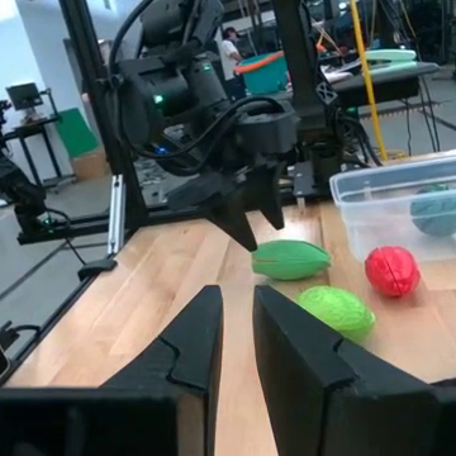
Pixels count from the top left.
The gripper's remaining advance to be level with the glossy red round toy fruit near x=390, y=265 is 0.262 m.
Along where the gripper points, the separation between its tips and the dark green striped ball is 0.303 m.
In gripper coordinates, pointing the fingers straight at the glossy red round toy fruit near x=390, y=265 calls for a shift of 0.169 m right and 0.114 m down.
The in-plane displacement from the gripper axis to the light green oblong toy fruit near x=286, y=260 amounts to 0.082 m right and 0.136 m down.
